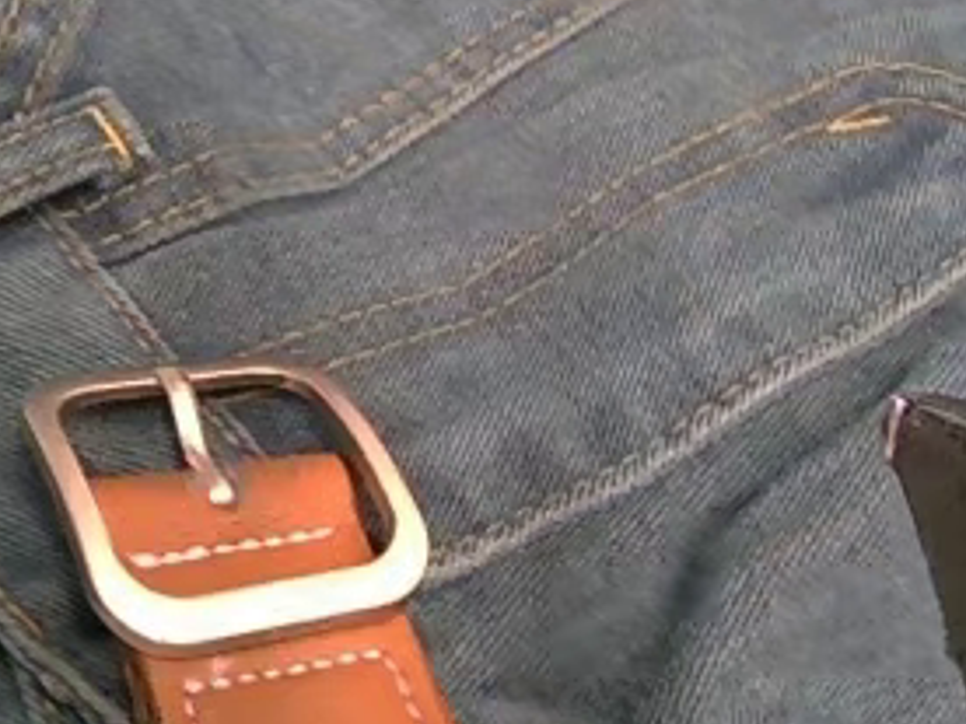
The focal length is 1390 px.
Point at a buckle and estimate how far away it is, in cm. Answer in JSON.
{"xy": [162, 624], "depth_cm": 15.3}
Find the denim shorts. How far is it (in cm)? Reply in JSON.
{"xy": [645, 15], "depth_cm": 22.9}
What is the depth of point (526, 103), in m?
0.219
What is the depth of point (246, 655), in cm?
15.6
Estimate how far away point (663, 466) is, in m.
0.184
